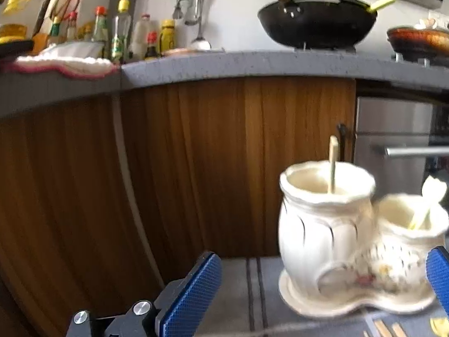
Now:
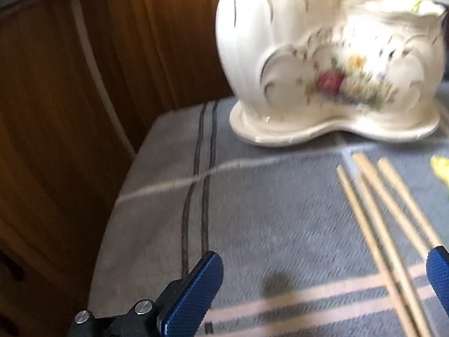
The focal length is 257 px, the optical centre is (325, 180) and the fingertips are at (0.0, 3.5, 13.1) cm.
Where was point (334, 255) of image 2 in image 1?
out of view
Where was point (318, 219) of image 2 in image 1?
out of view
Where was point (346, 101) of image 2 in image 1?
[373, 288]
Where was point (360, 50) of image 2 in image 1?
[388, 262]
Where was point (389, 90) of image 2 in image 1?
[405, 285]
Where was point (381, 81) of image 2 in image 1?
[400, 280]
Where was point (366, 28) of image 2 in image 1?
[393, 245]
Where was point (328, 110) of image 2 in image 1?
[359, 292]
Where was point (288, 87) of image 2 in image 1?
[336, 286]
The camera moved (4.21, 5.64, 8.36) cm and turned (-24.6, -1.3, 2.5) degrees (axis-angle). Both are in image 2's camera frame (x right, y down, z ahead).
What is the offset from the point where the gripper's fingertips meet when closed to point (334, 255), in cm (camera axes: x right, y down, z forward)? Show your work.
Same point in image 1: out of view, so can't triangulate
Depth by eye ≈ 14.7 cm
Right of the camera = (x - centre x) · depth / focal length = (334 - 325) · 14.7 / 257 = 0.5 cm
Down from the camera = (y - centre y) · depth / focal length = (255 - 180) · 14.7 / 257 = 4.3 cm
Offset = (right, down, depth) - fingertips = (0.5, 4.3, 14.7) - (0.0, 3.5, 13.1) = (0.5, 0.8, 1.6) cm
Between the fingers? maybe
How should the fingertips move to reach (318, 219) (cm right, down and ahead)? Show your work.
Same point in image 1: out of view, so can't triangulate
Depth by eye ≈ 16.5 cm
Right of the camera = (x - centre x) · depth / focal length = (318 - 325) · 16.5 / 257 = -0.4 cm
Down from the camera = (y - centre y) · depth / focal length = (219 - 180) · 16.5 / 257 = 2.5 cm
Offset = (right, down, depth) - fingertips = (-0.4, 2.5, 16.5) - (0.0, 3.5, 13.1) = (-0.4, -1.0, 3.4) cm
Between the fingers? no
